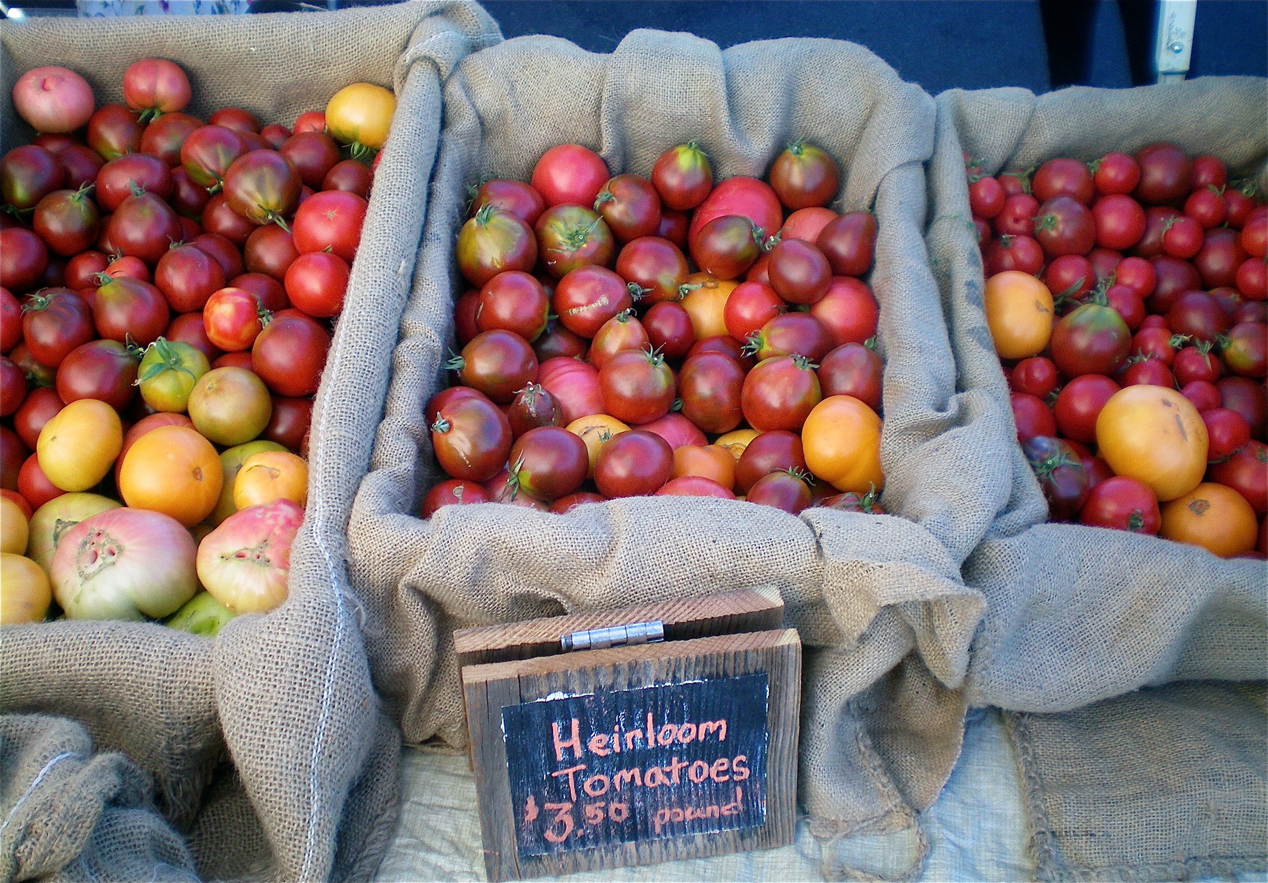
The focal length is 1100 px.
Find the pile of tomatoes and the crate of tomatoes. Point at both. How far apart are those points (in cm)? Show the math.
Pile of tomatoes: pixel (662, 340), depth ≈ 93.1 cm
Crate of tomatoes: pixel (680, 380), depth ≈ 90.4 cm
Difference in the image plane ≈ 3.8 cm
Depth difference = 93.1 − 90.4 = 2.7 cm
Straight-line distance = √(difference in the image plane² + depth difference²) = √(3.8² + 2.7²) = 4.7 cm
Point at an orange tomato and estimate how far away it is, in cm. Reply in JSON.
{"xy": [1154, 439], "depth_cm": 84.2}
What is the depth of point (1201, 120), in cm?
105.9
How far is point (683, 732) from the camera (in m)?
0.679
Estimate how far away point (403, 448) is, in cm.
78.4
